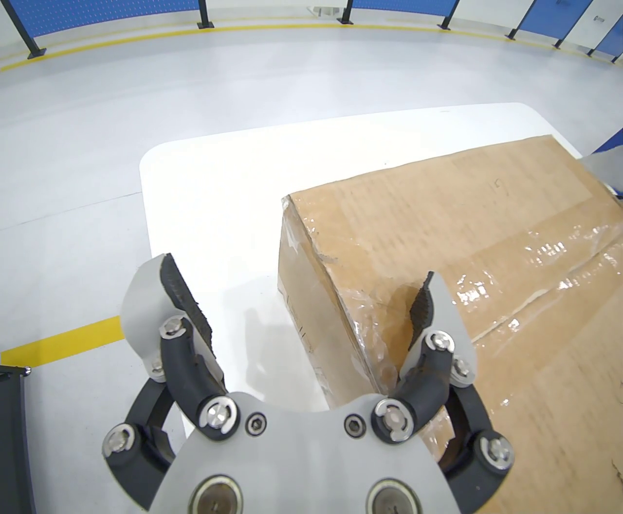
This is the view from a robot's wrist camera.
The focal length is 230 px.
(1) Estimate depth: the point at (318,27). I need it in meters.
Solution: 2.11 m
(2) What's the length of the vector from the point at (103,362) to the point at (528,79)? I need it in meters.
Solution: 4.19 m
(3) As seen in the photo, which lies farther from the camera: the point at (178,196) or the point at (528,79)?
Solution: the point at (528,79)
